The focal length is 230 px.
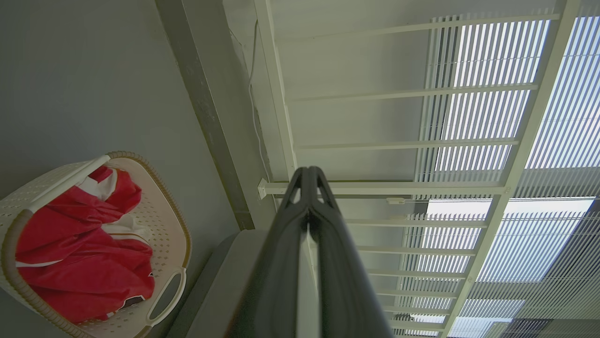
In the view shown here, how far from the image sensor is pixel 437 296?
4.066ft

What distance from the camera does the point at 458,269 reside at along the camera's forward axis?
1.168m

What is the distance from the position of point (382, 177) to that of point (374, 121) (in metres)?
0.306

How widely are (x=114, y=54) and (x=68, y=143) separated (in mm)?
212

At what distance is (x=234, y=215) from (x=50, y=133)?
0.663 metres

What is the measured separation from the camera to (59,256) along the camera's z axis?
312 mm

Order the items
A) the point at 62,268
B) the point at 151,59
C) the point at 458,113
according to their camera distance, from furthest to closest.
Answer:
the point at 458,113 > the point at 151,59 > the point at 62,268

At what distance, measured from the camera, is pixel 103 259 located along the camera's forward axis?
1.227ft

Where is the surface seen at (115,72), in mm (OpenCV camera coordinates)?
(-387, -186, 466)

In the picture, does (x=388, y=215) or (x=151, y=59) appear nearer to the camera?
(x=151, y=59)

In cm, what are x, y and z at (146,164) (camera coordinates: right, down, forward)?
(-25.9, 0.4, 38.4)

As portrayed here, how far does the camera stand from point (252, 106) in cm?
90.1

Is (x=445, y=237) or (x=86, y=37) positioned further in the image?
(x=445, y=237)

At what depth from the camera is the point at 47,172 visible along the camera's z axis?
1.037 feet

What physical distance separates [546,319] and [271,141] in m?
2.095

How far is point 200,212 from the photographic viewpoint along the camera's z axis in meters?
0.730

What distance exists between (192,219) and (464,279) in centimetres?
132.9

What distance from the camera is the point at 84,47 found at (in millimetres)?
404

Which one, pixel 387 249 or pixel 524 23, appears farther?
pixel 387 249

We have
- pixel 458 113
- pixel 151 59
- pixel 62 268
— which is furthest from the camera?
pixel 458 113

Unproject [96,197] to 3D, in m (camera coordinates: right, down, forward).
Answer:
(-0.314, 0.055, 0.343)

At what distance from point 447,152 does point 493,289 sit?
1063mm

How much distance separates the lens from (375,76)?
923 millimetres
